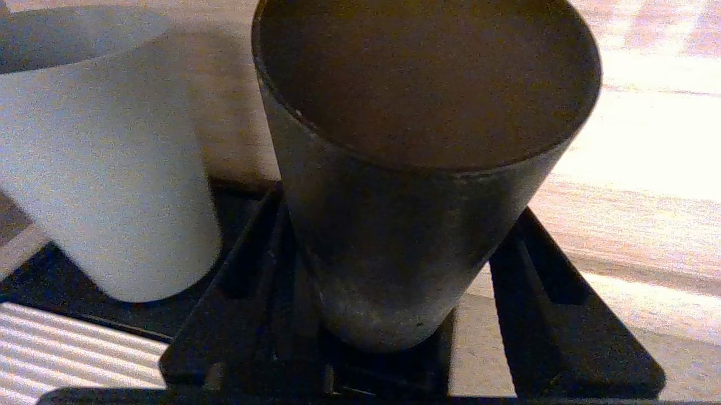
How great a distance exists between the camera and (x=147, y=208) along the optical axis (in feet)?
0.451

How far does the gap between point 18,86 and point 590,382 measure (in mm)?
147

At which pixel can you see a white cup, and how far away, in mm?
[106,174], 120 mm

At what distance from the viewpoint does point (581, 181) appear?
20.5 centimetres

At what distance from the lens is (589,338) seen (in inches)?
2.91

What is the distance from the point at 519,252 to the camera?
0.304 feet

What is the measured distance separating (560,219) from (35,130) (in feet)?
0.809

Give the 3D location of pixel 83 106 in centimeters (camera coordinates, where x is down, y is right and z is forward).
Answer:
(-2.9, -8.0, 10.4)

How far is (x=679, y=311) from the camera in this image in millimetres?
226

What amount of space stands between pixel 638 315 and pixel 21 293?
1.147 ft

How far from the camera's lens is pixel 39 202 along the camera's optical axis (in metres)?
0.119

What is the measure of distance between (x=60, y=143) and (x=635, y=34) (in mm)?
216

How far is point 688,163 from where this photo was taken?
184 millimetres

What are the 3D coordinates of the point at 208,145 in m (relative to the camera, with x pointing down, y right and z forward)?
(-0.040, -0.099, 0.235)

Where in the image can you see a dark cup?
(416, 186)

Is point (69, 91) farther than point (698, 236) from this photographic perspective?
No

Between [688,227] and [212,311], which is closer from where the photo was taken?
[212,311]

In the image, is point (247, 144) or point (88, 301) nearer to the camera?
point (88, 301)

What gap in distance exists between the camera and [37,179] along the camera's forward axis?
11.2cm
